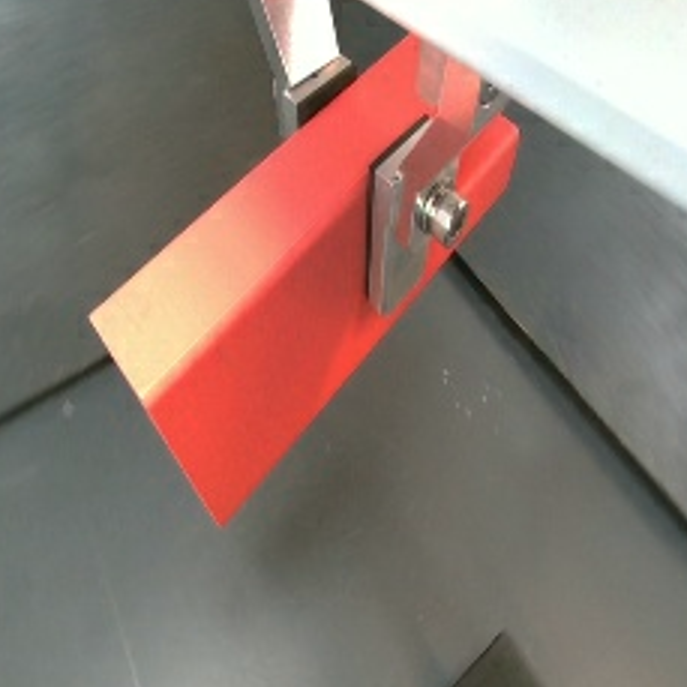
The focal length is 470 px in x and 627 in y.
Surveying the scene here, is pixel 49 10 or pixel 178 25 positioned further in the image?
pixel 178 25

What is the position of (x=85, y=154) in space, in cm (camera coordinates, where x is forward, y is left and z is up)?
(25.0, 14.1, 7.7)

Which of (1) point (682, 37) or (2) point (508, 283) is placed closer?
(1) point (682, 37)

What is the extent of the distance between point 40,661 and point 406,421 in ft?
0.638

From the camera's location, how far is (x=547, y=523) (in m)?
0.245

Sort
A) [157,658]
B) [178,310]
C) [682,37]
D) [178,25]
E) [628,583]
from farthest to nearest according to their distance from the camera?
[178,25] > [628,583] > [157,658] > [178,310] > [682,37]

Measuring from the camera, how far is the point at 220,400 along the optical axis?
0.110 m

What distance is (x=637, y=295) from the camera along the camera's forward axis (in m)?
0.259

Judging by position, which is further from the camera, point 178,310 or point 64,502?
point 64,502

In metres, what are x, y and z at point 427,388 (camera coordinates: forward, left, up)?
(0.278, -0.050, -0.020)

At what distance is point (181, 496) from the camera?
0.239 metres

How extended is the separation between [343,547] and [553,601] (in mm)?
103

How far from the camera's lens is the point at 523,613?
8.78 inches

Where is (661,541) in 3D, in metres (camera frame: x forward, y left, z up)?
(0.244, -0.164, -0.077)

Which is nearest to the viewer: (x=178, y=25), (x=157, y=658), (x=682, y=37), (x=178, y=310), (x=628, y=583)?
(x=682, y=37)

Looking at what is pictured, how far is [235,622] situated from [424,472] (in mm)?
110

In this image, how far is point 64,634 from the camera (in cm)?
20.6

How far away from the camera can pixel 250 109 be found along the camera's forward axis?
0.289 metres

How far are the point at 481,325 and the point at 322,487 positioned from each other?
13.2 centimetres

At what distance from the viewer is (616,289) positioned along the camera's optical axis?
0.264m

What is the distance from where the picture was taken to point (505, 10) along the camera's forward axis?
0.064 metres

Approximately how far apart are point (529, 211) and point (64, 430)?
11.40 inches

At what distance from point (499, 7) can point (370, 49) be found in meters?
0.285
